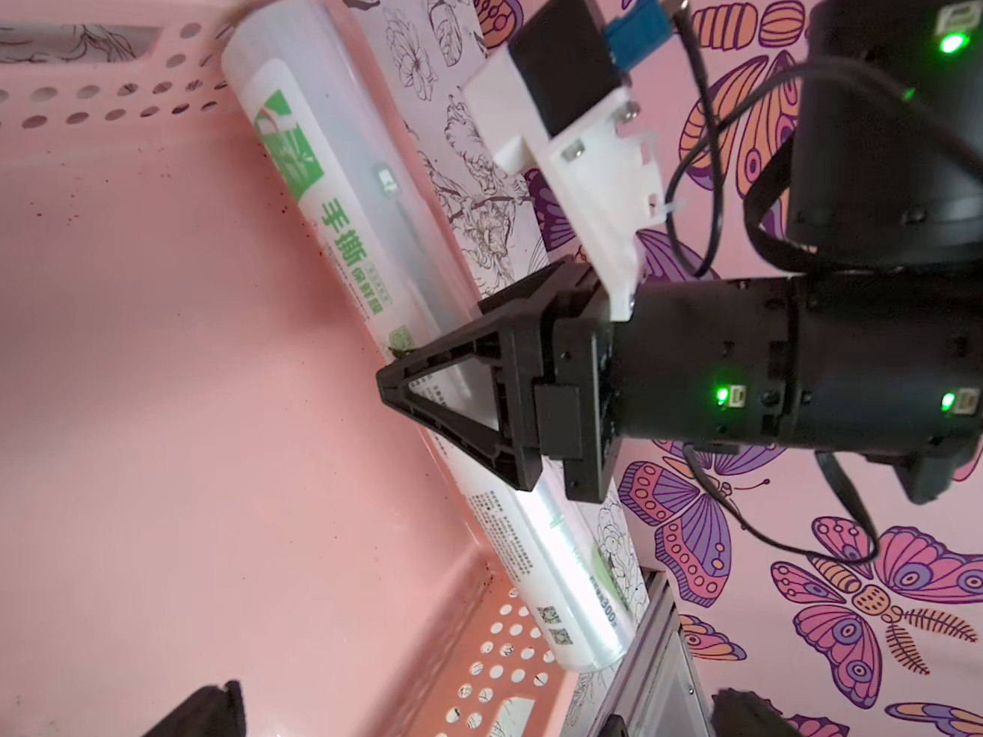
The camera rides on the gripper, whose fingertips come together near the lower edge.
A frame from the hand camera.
[request] Estimate the left/right move needed to align the gripper with the shallow pink perforated plastic basket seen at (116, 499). Reply in plain English.
[reply] From here, 139 mm to the left.
[request] Would moving the gripper 40 mm in its pointing direction leave it still before the shallow pink perforated plastic basket? (Y/N)
[reply] Y
